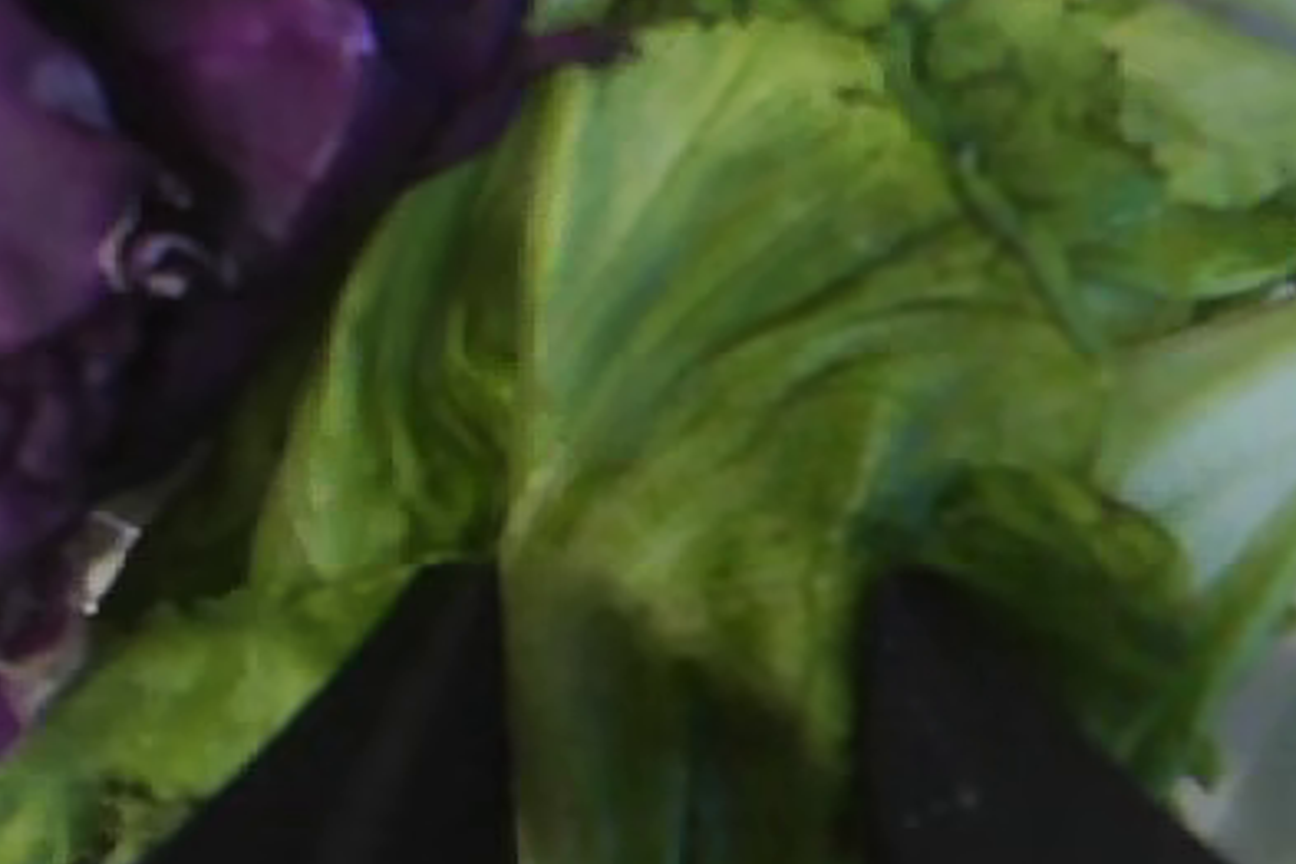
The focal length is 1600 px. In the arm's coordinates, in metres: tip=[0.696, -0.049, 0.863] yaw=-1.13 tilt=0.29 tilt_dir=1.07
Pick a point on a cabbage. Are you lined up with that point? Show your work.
Cabbage: pixel (24, 93)
Where the gripper would land: (685, 695)
Gap right in the image ≈ -0.043 m
Gap up in the image ≈ 0.045 m
Image right, in the arm's axes = (cos(yaw), sin(yaw)) = (cos(-1.13), sin(-1.13)) = (0.427, -0.904)
Image up, in the arm's axes = (-sin(yaw), cos(yaw)) = (0.904, 0.427)
Move = gap right × image right + gap up × image up = -0.043 × (0.427, -0.904) + 0.045 × (0.904, 0.427) = (0.022, 0.058) m
Target = tip + move = (0.696, -0.049) + (0.022, 0.058) = (0.718, 0.009) m
Distance to move = √(0.022² + 0.058²) = 0.062 m
Lined up (within 0.02 m)? 0.062 ≥ 0.02, so no
